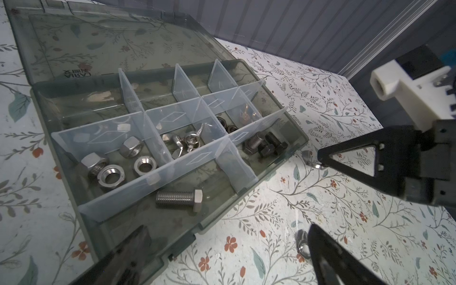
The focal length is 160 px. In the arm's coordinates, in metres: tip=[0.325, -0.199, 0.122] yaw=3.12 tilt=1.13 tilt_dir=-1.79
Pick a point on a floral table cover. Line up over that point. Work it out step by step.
Floral table cover: at (398, 235)
Spot straight below the gripper: (192, 247)
Gap right in the picture: about 0.401 m
Gap up in the picture: about 0.028 m
Picture right, in the arm's axes = (cos(yaw), sin(yaw)) = (cos(3.12), sin(3.12)) = (-1.000, 0.022)
Picture up, in the arm's axes = (-sin(yaw), cos(yaw)) = (-0.022, -1.000)
Move = gap right * picture right + gap up * picture up = 0.401 * (-1.000, 0.022) + 0.028 * (-0.022, -1.000) = (-0.402, -0.019) m
New position = tip + move = (0.325, -0.199) + (-0.402, -0.019) = (-0.077, -0.218) m
Distance to move = sqrt((-0.402)^2 + (-0.019)^2) = 0.402 m
Lined up before the move (within 0.02 m)? 0.402 >= 0.02, so no
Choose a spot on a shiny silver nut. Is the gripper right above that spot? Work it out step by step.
Shiny silver nut: at (132, 145)
Spot straight below the gripper: (192, 247)
Gap right in the picture: about -0.084 m
Gap up in the picture: about 0.087 m
Picture right, in the arm's axes = (cos(yaw), sin(yaw)) = (cos(3.12), sin(3.12)) = (-1.000, 0.022)
Picture up, in the arm's axes = (-sin(yaw), cos(yaw)) = (-0.022, -1.000)
Move = gap right * picture right + gap up * picture up = -0.084 * (-1.000, 0.022) + 0.087 * (-0.022, -1.000) = (0.082, -0.089) m
New position = tip + move = (0.325, -0.199) + (0.082, -0.089) = (0.407, -0.288) m
Distance to move = sqrt(0.082^2 + (-0.089)^2) = 0.121 m
Lined up (within 0.02 m)? 0.121 >= 0.02, so no
